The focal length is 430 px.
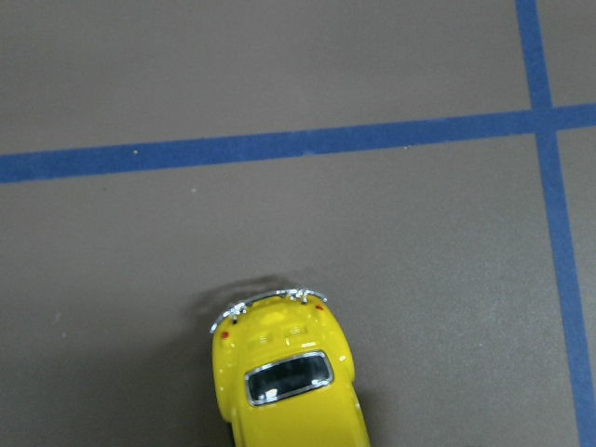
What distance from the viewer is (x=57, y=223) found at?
0.506 ft

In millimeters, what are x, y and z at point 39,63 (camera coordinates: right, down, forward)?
(-94, -57, 155)

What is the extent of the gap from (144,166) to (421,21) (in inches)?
4.91

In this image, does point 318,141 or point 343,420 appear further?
point 318,141

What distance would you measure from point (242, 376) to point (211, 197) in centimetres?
6.7

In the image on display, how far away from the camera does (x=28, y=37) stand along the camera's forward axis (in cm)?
15.5

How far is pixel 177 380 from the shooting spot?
6.20 inches

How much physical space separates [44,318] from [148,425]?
53mm

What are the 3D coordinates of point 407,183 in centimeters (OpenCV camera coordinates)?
(4.4, -1.5, 17.4)

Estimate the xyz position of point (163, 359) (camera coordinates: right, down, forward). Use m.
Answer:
(-0.049, 0.051, 0.157)

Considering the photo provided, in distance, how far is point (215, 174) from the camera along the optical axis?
163 mm

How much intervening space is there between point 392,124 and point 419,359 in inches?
3.74

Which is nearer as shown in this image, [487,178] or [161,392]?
[161,392]

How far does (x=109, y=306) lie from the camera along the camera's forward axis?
0.155 m

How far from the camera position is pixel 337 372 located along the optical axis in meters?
0.129

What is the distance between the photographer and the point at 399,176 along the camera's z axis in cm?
17.3

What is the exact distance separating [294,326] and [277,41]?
4.31 inches

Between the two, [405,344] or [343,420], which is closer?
[343,420]

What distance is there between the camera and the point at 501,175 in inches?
7.08

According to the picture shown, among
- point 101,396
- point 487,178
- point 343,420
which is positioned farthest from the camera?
point 487,178

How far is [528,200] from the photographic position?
181mm

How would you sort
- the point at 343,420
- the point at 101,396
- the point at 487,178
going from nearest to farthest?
the point at 343,420, the point at 101,396, the point at 487,178
